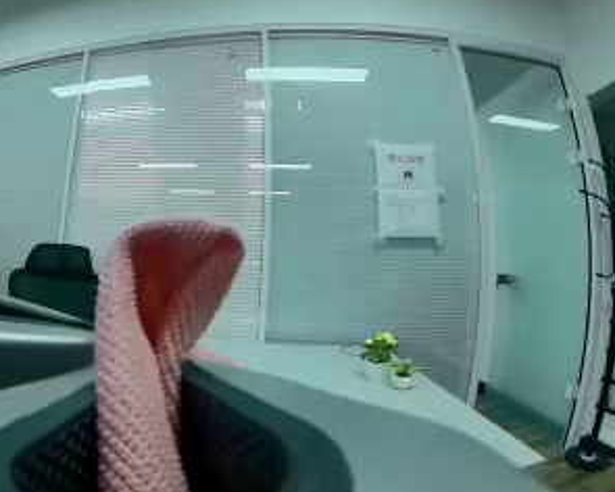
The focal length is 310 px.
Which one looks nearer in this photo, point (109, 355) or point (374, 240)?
point (109, 355)

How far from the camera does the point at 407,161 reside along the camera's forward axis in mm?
1582

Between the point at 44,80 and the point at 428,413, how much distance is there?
2313 millimetres

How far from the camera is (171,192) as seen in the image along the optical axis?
4.503 ft

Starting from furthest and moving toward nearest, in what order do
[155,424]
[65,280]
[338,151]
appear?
[338,151]
[65,280]
[155,424]

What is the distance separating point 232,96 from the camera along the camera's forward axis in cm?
144.1

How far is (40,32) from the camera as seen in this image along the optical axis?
3.931ft

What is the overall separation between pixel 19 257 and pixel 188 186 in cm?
103.6

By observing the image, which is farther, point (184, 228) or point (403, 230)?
point (403, 230)

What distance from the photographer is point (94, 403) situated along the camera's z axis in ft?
0.21

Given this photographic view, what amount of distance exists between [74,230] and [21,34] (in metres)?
1.49

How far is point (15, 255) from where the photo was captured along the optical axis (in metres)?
1.19

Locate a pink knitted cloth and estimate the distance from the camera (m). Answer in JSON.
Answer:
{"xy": [144, 459], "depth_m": 0.060}

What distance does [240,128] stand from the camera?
1.44 metres

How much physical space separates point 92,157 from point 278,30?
122.1 cm

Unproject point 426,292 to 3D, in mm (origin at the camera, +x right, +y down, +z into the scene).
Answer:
(561, 220, 1590)

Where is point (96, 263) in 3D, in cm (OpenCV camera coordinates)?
(-99.0, 11.7, 128.9)

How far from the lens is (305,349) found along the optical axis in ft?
4.57
